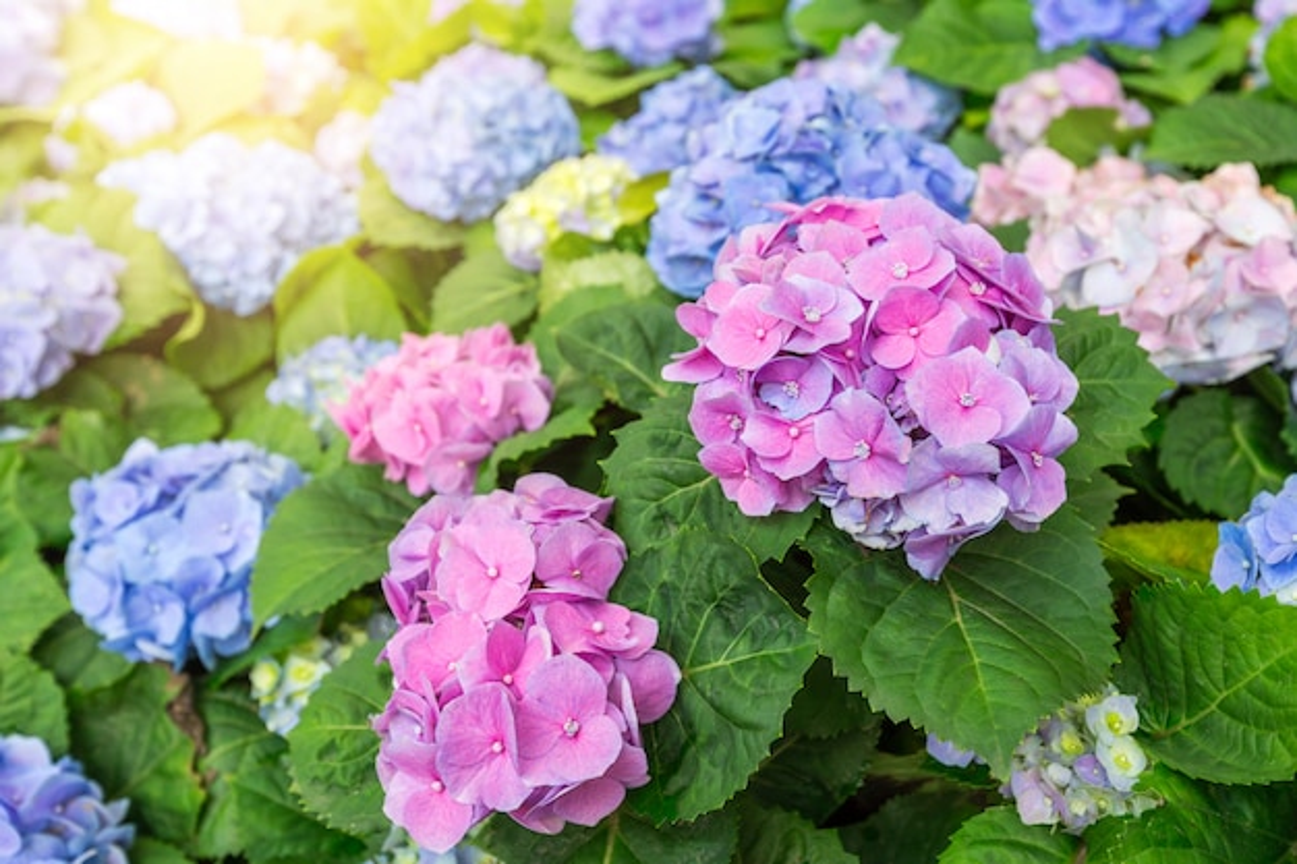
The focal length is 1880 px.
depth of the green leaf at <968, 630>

28.2 inches

